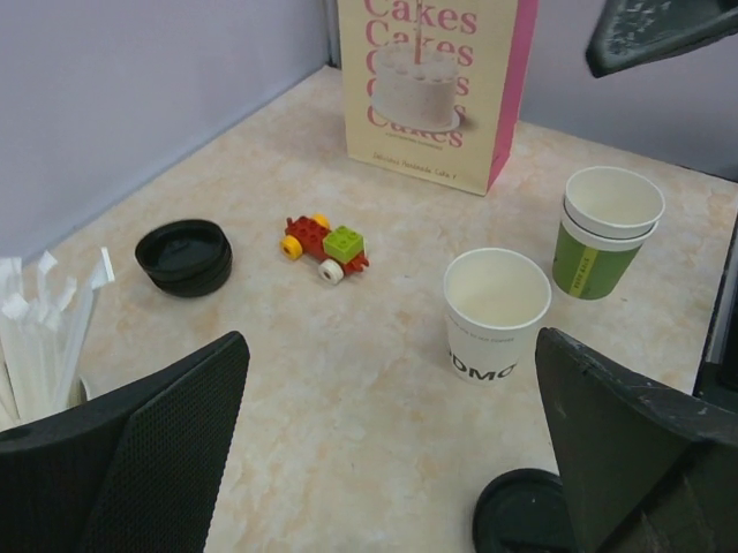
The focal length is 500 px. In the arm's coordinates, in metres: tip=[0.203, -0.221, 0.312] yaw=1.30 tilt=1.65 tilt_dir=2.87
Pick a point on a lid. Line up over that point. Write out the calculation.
Lid: at (520, 523)
Where the gripper would land: below the image
Offset right in the image ≈ 0.082 m
Offset up in the image ≈ 0.040 m
Image right, in the arm's axes = (cos(yaw), sin(yaw)) = (cos(1.30), sin(1.30)) = (0.267, 0.964)
Image up, in the arm's axes = (-sin(yaw), cos(yaw)) = (-0.964, 0.267)
Move = offset right × image right + offset up × image up = 0.082 × (0.267, 0.964) + 0.040 × (-0.964, 0.267) = (-0.017, 0.090) m
New position = tip + move = (0.203, -0.221) + (-0.017, 0.090) = (0.186, -0.131) m
Distance to move = √((-0.017)² + 0.090²) = 0.092 m
Lined up to begin with (within 0.02 m)? 0.092 ≥ 0.02, so no
